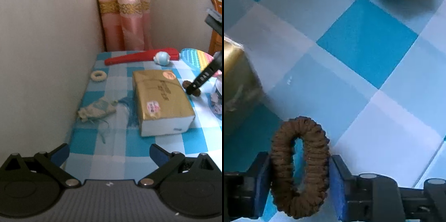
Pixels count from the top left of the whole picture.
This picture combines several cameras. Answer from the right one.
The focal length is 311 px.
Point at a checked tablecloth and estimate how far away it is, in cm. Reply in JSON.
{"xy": [369, 42], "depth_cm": 21.0}
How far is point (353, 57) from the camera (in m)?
0.206
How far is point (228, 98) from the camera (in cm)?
15.8
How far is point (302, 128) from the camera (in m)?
0.150
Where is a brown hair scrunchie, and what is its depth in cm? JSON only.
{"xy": [281, 171], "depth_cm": 14.3}
